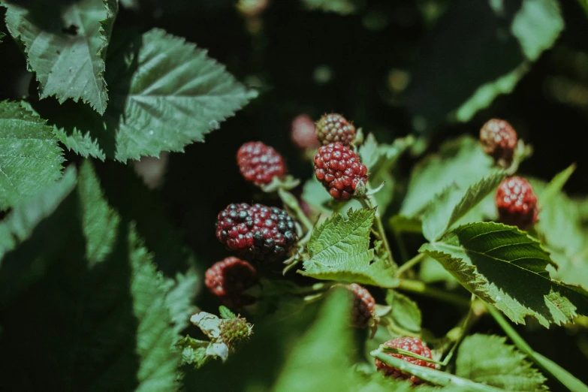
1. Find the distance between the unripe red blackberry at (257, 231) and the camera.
Its depth is about 19.9 centimeters.
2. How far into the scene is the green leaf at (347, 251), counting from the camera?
That's 19.9 centimeters.
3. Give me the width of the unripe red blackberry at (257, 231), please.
Roughly 1.5 centimeters.
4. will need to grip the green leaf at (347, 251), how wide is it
Around 2.1 centimeters, I'd say.
